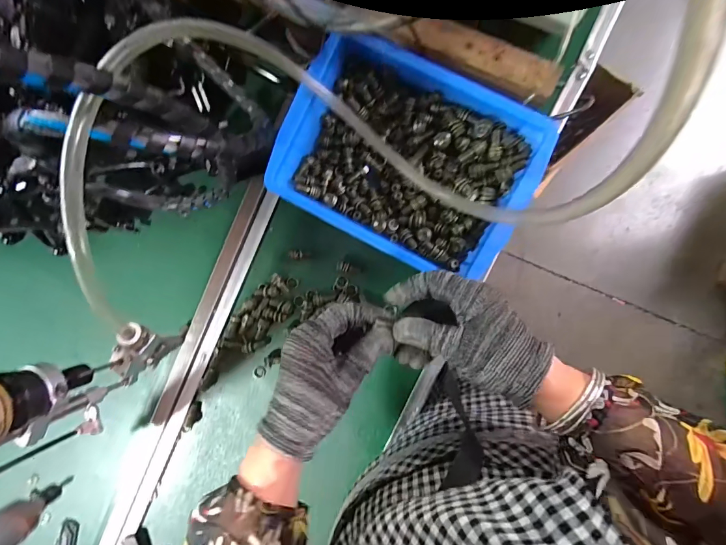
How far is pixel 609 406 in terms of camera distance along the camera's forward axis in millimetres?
257

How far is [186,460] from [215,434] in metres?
0.052

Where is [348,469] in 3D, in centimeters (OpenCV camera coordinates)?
(-1.8, 24.1, 46.7)

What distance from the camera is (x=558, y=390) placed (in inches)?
10.75

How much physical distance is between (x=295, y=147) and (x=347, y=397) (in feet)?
0.868

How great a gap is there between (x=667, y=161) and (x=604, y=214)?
31.5 cm

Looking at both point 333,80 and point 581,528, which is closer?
point 581,528

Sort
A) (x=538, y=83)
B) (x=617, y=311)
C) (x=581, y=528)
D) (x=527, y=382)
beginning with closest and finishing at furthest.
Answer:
1. (x=581, y=528)
2. (x=527, y=382)
3. (x=538, y=83)
4. (x=617, y=311)

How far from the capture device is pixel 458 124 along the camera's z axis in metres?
0.389

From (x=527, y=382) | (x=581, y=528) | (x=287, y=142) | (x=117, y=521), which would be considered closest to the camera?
(x=581, y=528)

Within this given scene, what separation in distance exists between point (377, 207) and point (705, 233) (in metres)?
1.214

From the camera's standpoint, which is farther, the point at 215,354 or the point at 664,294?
the point at 664,294

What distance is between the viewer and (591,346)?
1113 millimetres

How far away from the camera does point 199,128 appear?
0.279 meters

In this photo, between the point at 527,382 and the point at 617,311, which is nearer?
the point at 527,382

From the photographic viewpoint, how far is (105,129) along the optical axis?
0.836 ft

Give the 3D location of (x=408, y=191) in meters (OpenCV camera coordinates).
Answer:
(0.051, -0.090, 0.424)

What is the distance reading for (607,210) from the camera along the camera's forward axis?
118.6cm

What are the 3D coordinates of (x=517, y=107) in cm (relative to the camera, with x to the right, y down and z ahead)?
(14.9, -15.8, 36.7)

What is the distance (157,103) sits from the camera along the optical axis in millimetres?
246

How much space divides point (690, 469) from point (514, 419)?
0.152 m

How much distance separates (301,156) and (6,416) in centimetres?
33.0

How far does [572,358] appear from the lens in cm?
114.1
